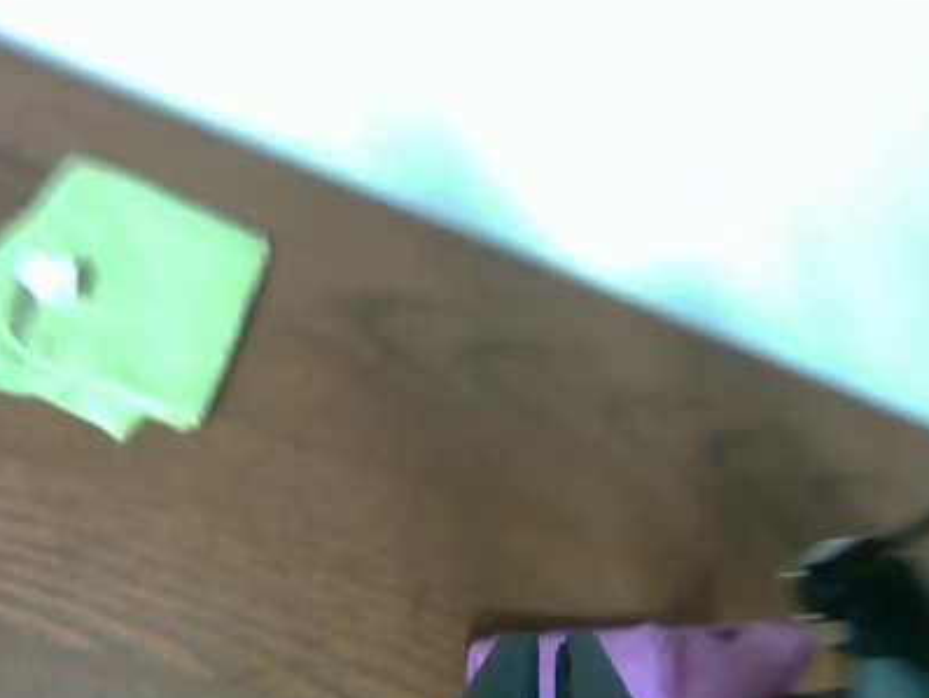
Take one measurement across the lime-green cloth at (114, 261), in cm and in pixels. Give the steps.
Real span ~ 14.9 cm
Endpoints: (59, 405), (146, 181)
Apparent span = sqrt((146 - 59)**2 + (405 - 181)**2) = 240 px
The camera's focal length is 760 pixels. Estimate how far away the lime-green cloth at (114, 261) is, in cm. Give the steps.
Depth = focal length * real span / apparent span = 760 * 14.9 / 240 = 47.2 cm
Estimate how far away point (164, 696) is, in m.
0.398
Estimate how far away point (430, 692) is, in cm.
45.1
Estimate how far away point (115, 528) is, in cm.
42.0
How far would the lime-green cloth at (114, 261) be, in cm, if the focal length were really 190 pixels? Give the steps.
Depth = focal length * real span / apparent span = 190 * 14.9 / 240 = 11.8 cm
